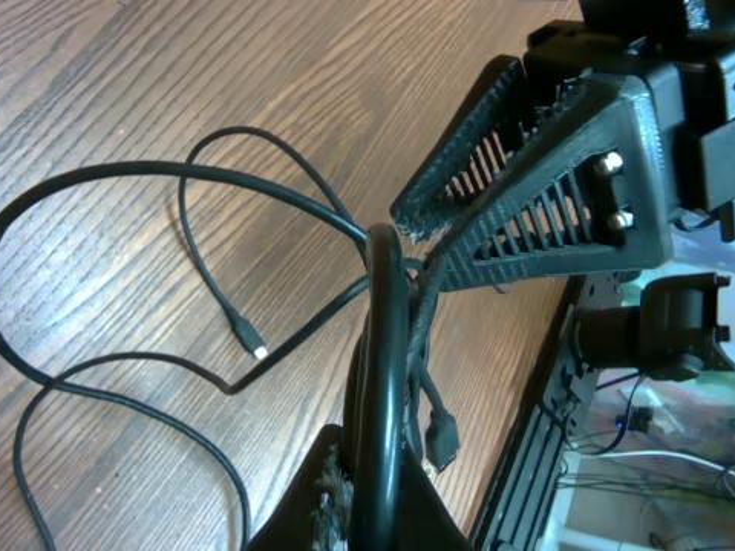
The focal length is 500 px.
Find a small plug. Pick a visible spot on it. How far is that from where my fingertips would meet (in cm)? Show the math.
Where the fingertips would meet: at (366, 452), depth ≈ 9.5 cm
Small plug: at (245, 335), depth ≈ 35.1 cm
Forward = object depth - fingertip depth = 35.1 - 9.5 = 25.6 cm
Right of the fingertips ≈ -8.8 cm
Down from the fingertips ≈ 0.8 cm
Total distance = √(forward² + right² + down²) = √(25.6² + (-8.8)² + 0.8²) = 27.1 cm
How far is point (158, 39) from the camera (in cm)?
35.5
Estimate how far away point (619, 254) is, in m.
0.164
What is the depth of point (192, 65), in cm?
36.6
